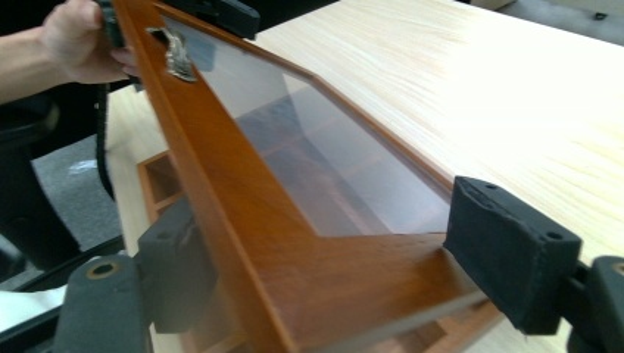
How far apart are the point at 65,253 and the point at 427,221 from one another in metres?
0.550

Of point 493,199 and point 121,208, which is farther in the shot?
point 121,208

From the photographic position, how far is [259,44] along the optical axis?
55.1cm

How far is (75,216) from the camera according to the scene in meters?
1.360

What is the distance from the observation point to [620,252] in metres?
0.229

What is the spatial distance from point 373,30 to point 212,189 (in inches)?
20.98

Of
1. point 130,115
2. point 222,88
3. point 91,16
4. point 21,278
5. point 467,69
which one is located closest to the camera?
point 222,88

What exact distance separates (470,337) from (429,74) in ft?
1.087

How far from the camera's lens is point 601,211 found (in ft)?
0.828

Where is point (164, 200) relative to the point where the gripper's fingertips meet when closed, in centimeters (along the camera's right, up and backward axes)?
(-13.2, -1.4, -15.4)

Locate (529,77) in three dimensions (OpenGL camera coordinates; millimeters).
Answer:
(262, 119, -382)

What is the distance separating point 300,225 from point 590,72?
0.460m

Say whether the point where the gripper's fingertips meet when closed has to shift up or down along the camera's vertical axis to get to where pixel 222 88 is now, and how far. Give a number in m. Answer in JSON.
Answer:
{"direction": "up", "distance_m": 0.061}

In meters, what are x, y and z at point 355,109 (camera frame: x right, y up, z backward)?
(0.047, 0.071, -0.343)

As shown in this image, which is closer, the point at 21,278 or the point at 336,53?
the point at 336,53

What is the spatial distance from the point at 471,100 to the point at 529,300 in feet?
1.133

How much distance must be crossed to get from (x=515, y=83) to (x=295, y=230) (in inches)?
16.14

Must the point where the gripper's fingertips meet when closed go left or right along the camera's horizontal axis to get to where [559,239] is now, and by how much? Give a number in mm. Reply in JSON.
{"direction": "right", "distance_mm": 45}

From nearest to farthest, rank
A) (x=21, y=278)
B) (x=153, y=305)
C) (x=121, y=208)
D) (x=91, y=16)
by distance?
(x=153, y=305)
(x=91, y=16)
(x=121, y=208)
(x=21, y=278)

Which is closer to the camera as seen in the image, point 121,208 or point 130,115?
point 121,208

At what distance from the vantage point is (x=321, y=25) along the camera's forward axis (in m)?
0.568

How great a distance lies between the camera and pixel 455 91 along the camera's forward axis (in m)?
0.383

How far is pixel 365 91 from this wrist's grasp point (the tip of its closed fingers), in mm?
326

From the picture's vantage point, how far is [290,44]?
536 mm

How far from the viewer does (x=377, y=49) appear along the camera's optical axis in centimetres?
48.1

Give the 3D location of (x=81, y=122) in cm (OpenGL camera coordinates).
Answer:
(-96.8, 22.5, -133.7)

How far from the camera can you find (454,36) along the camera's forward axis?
475mm
